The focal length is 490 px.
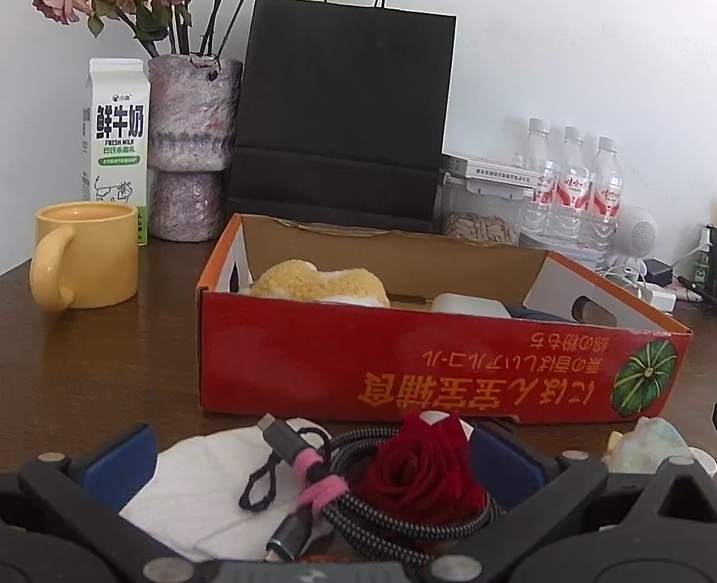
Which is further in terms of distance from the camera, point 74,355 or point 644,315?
point 644,315

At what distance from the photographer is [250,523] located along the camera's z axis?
173mm

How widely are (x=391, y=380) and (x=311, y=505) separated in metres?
0.099

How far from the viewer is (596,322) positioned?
15.79 inches

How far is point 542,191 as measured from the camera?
2.192 feet

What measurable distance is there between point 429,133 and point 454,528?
0.493 metres

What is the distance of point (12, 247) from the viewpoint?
0.692 metres

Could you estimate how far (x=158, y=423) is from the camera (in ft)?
0.793

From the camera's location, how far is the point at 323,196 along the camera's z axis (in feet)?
1.960

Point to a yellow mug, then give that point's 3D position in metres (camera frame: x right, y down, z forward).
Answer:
(86, 256), at (-0.216, -0.030, 0.349)

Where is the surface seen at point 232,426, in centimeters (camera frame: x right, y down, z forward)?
(-6.7, 7.2, 25.0)

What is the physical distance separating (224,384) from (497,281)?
1.111 feet

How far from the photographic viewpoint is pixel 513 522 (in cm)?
7.1

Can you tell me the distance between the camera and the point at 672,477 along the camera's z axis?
0.079 meters

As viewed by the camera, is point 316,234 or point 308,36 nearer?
point 316,234

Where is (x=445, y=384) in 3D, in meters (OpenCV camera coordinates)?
(0.049, 0.051, 0.267)

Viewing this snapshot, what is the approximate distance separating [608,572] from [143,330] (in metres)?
0.356

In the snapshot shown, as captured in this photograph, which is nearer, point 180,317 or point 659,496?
point 659,496
